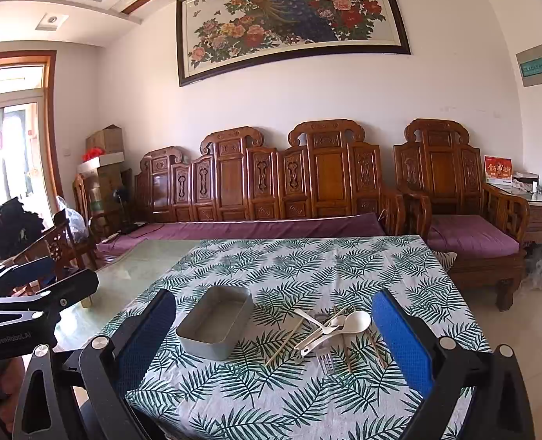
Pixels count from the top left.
Input: depth of the empty metal tin seen at (214, 327)
Reply in plain English.
Output: 531 mm.
Input: depth of the surface at (312, 160)
Reply in plain English.
Output: 1569 mm.
Input: depth of the surface at (376, 249)
Reply in plain English.
Output: 809 mm.
Input: depth of the surface at (439, 345)
Reply in plain English.
Output: 65 mm.
